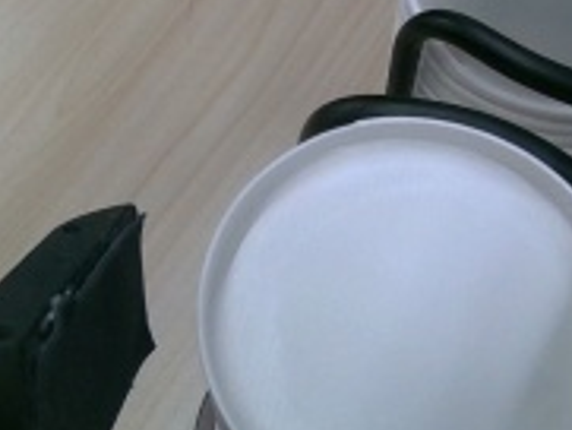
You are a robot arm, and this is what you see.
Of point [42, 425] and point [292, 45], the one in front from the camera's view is point [42, 425].
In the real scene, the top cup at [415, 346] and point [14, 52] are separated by 0.27 metres, point to point.
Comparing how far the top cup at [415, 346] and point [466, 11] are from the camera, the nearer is the top cup at [415, 346].
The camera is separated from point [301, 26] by 0.30 metres.
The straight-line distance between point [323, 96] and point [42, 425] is 0.23 metres.
